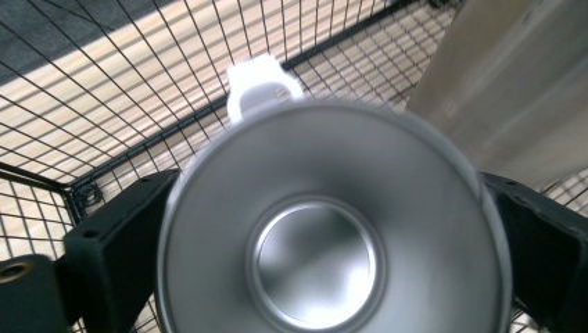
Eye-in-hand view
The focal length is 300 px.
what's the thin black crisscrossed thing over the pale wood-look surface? a wire mesh, like a basket
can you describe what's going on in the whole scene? a big round grey object with a shiny disc in its middle fills the lower center, with black gripper jaws on either side. behind it are a small white piece and black wire mesh over a pale, striped wood-look surface. a smooth, metallic-looking object takes up the upper right.
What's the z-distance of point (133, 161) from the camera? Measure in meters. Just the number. 0.205
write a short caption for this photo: a round grey object with a shiny circular center sits between black gripper jaws above a black wire grid.
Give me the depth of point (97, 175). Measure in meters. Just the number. 0.201
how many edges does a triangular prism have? a triangular prism has nine edges.
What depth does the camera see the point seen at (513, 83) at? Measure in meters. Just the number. 0.105
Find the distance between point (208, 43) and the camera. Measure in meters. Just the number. 0.233
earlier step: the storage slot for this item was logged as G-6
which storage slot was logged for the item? the storage slot was logged as G-6.
